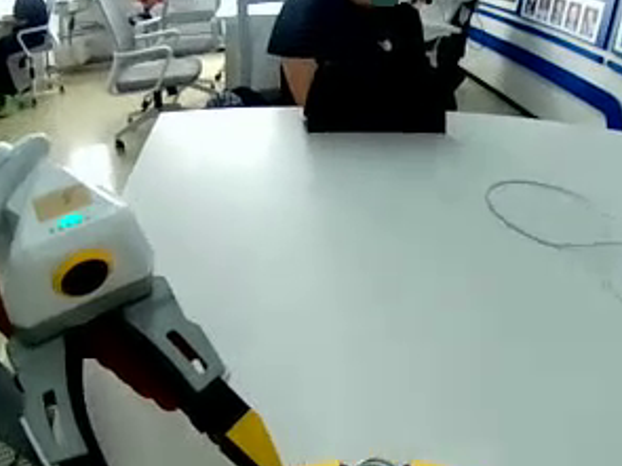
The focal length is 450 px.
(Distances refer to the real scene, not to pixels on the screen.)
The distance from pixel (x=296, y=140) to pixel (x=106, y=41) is 434 cm.
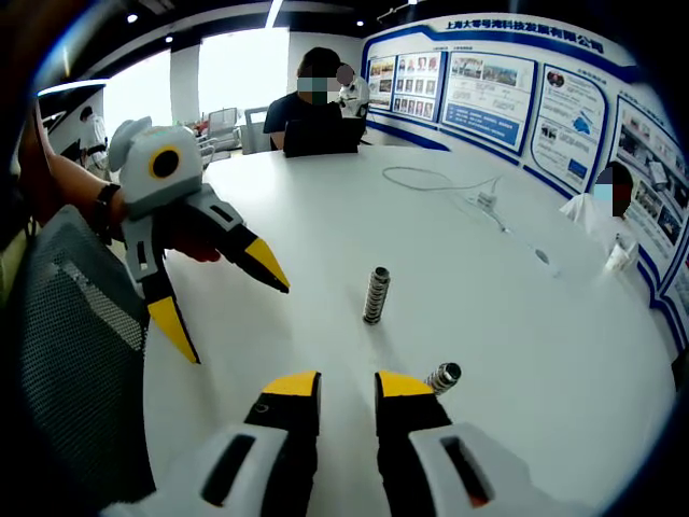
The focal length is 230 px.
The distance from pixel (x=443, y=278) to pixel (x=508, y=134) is 229 cm.
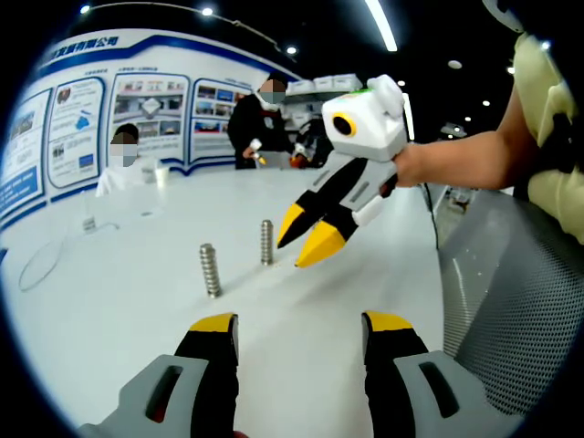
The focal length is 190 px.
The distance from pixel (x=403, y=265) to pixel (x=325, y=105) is 25 cm.
